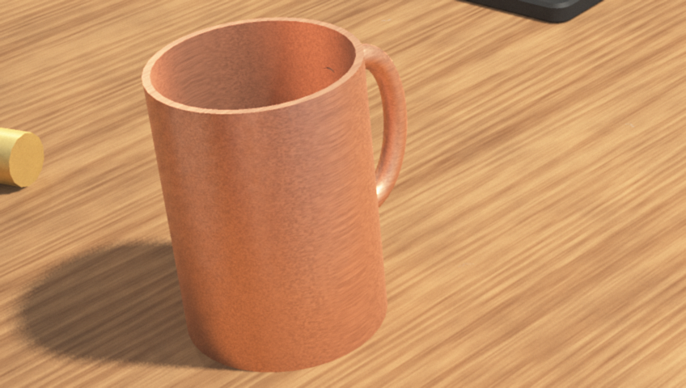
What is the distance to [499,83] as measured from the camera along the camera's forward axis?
74.2 centimetres

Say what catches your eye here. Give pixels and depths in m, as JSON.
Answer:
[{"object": "mug", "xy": [276, 187], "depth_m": 0.504}]

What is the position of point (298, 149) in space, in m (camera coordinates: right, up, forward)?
(-0.016, 0.016, 0.500)

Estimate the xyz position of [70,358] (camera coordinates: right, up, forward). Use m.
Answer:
(-0.108, -0.066, 0.565)

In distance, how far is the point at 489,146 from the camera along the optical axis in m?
0.68

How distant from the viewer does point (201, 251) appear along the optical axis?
527 millimetres

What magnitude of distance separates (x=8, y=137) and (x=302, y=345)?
0.722 ft

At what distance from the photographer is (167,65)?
543 mm

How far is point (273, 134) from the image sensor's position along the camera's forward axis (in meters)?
0.49

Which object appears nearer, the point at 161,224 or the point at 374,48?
the point at 374,48

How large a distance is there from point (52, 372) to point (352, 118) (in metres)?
0.16

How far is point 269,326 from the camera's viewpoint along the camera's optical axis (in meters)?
0.53

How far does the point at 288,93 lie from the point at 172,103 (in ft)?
0.27

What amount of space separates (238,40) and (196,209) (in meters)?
0.08

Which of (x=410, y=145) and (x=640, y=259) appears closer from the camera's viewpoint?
(x=640, y=259)

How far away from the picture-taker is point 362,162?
52.5cm

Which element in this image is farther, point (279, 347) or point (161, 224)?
point (161, 224)

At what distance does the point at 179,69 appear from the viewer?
55.0 cm
